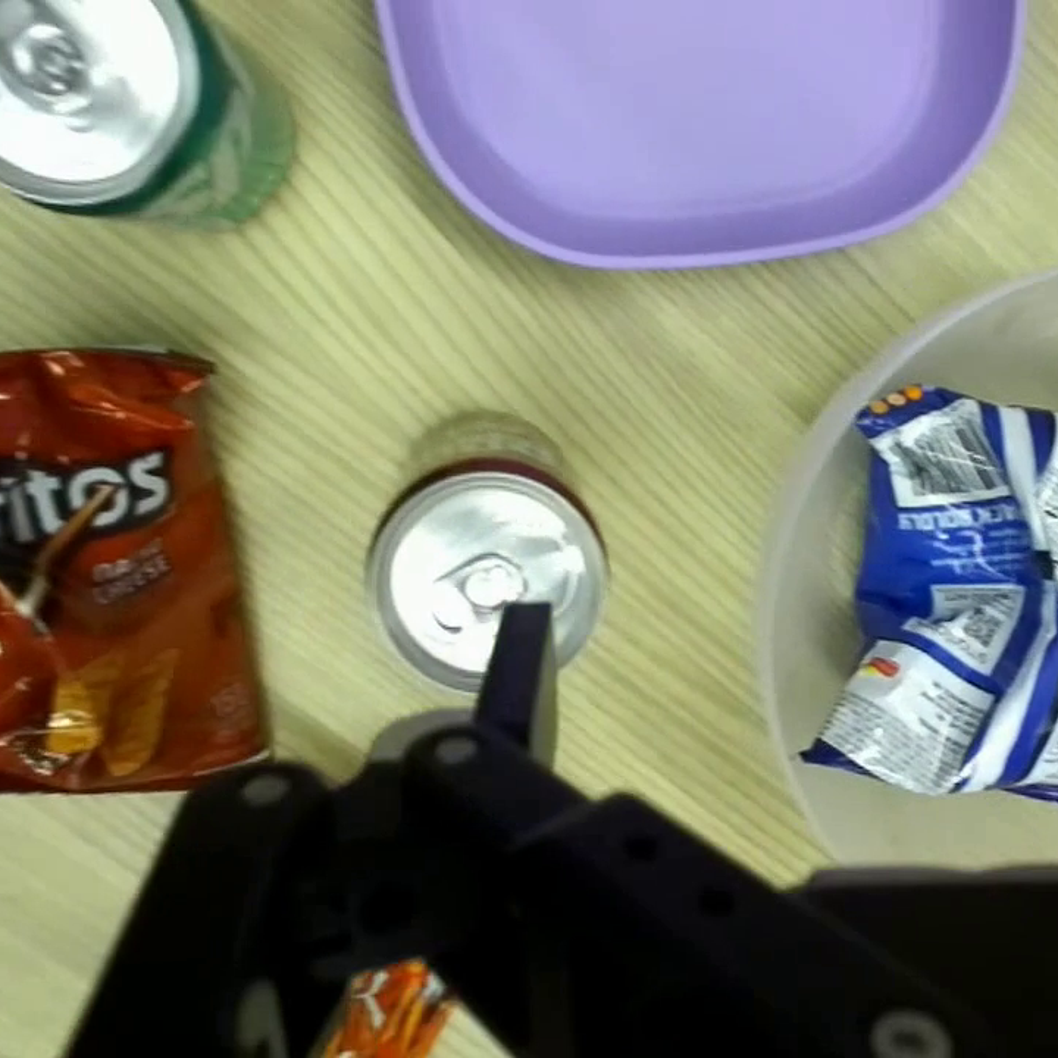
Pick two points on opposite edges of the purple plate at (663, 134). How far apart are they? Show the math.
Real span ≈ 16.8 cm
Opposite edges: (415, 134), (992, 134)
Apparent span = 992 − 415 = 577 px
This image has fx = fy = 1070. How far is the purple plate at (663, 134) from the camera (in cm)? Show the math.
Distance = focal length × real span / apparent span = 1070 × 16.8 / 577 = 31.2 cm
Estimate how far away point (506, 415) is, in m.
0.338
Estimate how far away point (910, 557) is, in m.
0.343
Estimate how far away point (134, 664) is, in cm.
29.3
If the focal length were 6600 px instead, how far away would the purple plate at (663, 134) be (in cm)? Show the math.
Distance = focal length × real span / apparent span = 6600 × 16.8 / 577 = 192.2 cm
